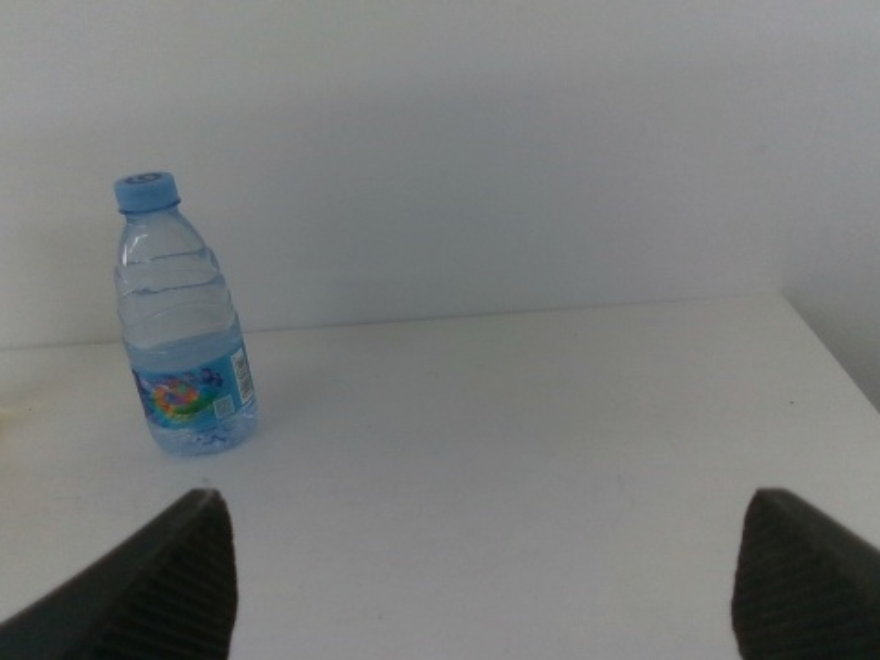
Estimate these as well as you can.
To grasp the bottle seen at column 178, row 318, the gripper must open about 62 millimeters.
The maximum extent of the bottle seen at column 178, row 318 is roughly 169 millimeters.
